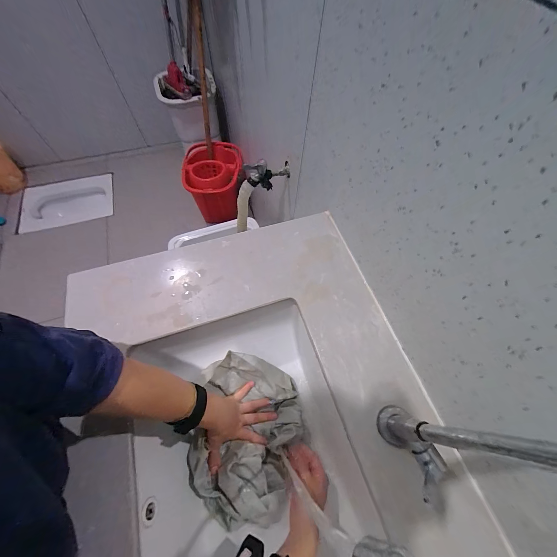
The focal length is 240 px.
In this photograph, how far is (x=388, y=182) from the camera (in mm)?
332

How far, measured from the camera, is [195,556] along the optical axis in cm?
37.8

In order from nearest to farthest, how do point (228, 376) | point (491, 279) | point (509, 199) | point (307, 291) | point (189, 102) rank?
point (509, 199)
point (491, 279)
point (307, 291)
point (228, 376)
point (189, 102)

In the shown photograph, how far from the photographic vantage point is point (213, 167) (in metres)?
1.282

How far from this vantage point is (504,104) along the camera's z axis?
18.5 cm

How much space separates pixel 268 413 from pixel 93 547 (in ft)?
0.957

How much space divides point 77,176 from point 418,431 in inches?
89.42

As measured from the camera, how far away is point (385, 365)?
38.8 centimetres

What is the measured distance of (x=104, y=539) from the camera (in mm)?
284

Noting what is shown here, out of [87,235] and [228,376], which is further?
[87,235]

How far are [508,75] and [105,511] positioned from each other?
1.952ft

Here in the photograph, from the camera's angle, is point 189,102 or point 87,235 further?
point 87,235

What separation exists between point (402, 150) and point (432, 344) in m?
0.257

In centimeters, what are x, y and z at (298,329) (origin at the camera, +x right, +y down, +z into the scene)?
(4.2, 10.8, 50.1)

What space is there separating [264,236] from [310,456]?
432 mm

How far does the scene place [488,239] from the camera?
224 millimetres

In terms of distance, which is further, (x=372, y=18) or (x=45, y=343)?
(x=372, y=18)

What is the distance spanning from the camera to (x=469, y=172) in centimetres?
22.4

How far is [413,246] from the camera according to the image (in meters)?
0.315

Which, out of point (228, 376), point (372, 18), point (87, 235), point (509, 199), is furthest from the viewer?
point (87, 235)

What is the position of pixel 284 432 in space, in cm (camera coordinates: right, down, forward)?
(1.2, 30.2, 47.0)

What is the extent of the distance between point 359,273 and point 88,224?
188.7 cm

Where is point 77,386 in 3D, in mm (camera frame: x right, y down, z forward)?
(-186, 100, 220)
